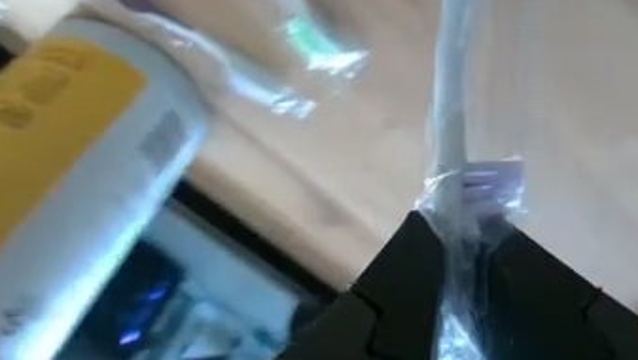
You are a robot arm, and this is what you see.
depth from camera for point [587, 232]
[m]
0.32
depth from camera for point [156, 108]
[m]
0.35
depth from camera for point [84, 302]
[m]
0.33
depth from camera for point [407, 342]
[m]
0.06
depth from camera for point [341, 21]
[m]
0.28
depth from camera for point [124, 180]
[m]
0.33
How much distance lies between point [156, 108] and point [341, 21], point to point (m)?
0.12
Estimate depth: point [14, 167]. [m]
0.30
